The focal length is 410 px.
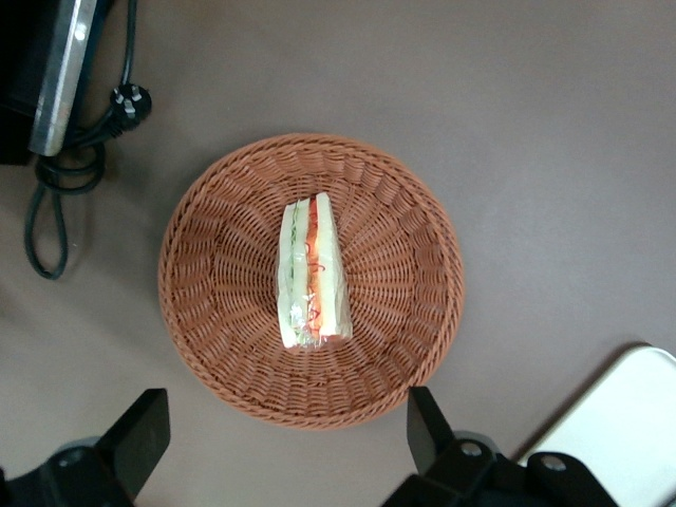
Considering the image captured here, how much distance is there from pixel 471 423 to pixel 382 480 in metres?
0.128

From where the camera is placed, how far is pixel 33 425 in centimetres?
48.6

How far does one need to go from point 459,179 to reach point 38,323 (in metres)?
0.493

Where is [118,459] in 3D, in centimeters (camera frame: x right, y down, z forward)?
(-6.5, 5.9, 11.9)

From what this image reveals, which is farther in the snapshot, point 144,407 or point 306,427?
point 306,427

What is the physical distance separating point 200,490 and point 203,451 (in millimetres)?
55

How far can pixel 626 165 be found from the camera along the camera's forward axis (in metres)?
0.416

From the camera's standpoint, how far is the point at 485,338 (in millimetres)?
454

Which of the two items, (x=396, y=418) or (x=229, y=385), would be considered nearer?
(x=229, y=385)

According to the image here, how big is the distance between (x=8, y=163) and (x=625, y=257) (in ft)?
2.095

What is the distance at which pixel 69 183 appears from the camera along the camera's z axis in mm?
429

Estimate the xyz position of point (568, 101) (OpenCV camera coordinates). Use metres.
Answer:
(0.227, -0.157, 0.406)

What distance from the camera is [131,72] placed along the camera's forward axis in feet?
1.337

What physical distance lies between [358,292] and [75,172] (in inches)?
12.40

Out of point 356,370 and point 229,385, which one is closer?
point 229,385

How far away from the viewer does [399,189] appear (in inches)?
15.02

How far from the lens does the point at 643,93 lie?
0.403 meters

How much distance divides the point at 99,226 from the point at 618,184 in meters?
0.548

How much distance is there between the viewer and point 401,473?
19.24 inches

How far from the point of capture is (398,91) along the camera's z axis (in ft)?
1.336

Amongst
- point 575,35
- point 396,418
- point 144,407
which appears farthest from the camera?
point 396,418

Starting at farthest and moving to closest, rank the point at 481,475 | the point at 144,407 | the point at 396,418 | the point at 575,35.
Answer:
the point at 396,418, the point at 575,35, the point at 144,407, the point at 481,475

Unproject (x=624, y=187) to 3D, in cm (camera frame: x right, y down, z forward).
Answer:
(29.3, -7.4, 42.0)
